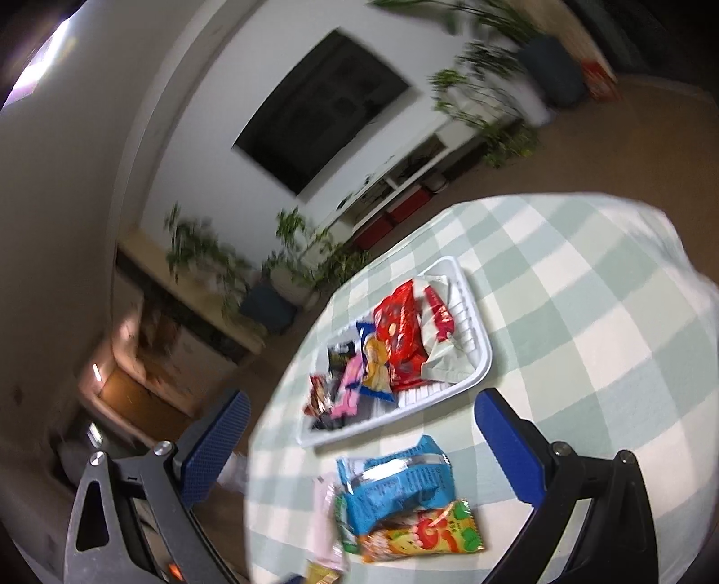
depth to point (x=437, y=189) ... 1.90 m
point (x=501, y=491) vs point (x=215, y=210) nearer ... point (x=501, y=491)
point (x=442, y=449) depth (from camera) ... 0.22 m
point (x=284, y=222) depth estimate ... 2.22 m
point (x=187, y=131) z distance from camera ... 1.76 m
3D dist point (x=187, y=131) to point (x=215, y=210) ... 0.88 m
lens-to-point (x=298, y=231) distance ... 2.32 m
